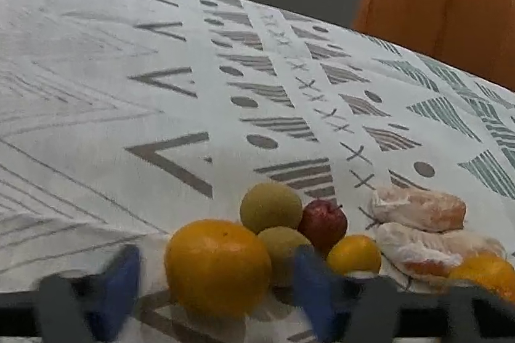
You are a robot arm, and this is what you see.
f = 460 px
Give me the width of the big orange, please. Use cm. 3.9 cm
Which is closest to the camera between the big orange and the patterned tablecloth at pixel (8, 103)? the big orange
